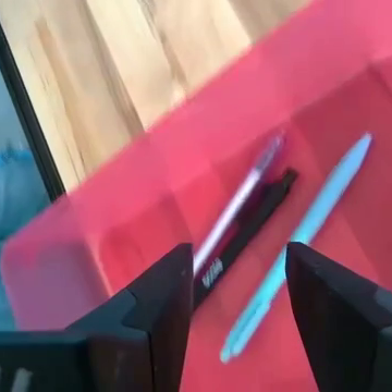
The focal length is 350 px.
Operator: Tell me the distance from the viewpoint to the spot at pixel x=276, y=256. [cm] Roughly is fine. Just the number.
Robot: 19
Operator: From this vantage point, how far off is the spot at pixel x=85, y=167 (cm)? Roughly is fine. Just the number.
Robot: 27
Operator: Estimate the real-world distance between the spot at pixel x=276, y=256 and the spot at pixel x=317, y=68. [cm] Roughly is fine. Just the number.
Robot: 10
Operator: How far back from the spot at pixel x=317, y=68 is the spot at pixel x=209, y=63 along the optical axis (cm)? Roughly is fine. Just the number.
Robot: 5
